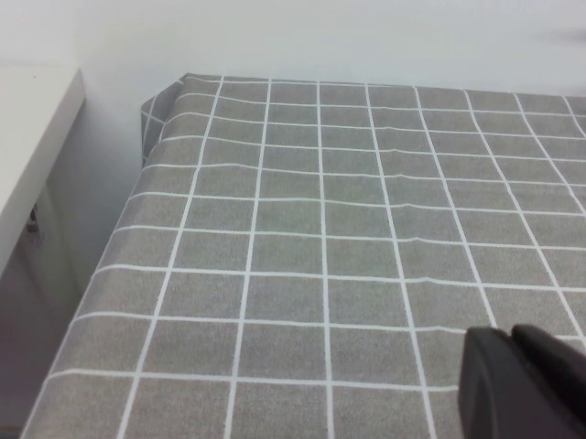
Find the distance between the spot at pixel (233,97) and the camera. Roughly is fine. Write numbers in words. twenty inches
Is the spot at pixel (65,415) more than 20 inches from where the picture was taken? no
Need the closer of the spot at pixel (504,194) and the spot at pixel (493,376) to the camera. the spot at pixel (493,376)
Camera-to-spot at pixel (353,218) range? Roughly is fine. Write numbers in words. fifteen inches
What distance separates the spot at pixel (239,32) from the spot at pixel (353,218)? Roughly is fine. Write numbers in words. nine inches
